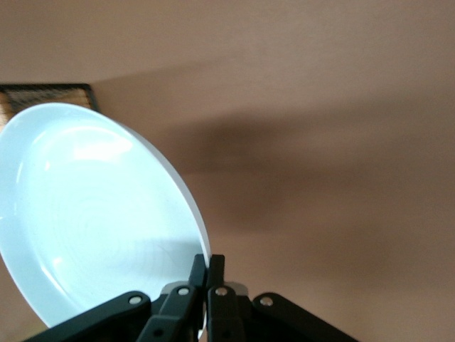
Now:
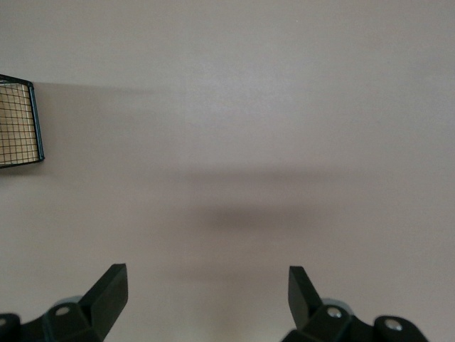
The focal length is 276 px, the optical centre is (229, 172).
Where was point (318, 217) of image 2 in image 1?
out of view
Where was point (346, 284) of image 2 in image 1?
out of view
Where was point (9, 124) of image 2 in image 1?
hidden
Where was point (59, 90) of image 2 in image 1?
[118, 84]
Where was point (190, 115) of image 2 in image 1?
[279, 76]
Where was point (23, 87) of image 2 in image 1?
[80, 93]
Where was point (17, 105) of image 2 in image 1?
hidden
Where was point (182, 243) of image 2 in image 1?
[292, 239]
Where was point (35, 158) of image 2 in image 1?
hidden
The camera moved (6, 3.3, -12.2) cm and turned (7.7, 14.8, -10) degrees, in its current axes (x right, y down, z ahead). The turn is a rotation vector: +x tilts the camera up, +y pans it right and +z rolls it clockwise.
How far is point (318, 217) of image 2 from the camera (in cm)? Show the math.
In image 1: out of view, so can't triangulate
Estimated depth ≈ 55.5 cm
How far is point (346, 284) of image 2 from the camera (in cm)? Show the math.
In image 1: out of view, so can't triangulate
Estimated depth ≈ 57.5 cm
